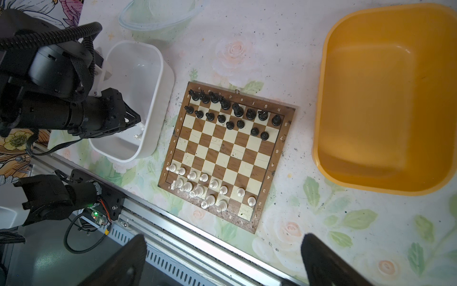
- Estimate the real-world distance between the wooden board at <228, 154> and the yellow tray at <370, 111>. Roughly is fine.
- 26 centimeters
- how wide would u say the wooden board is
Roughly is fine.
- 24 centimeters
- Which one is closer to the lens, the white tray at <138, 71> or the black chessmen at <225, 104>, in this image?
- the black chessmen
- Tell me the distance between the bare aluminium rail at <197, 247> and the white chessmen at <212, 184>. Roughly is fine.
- 15 centimeters
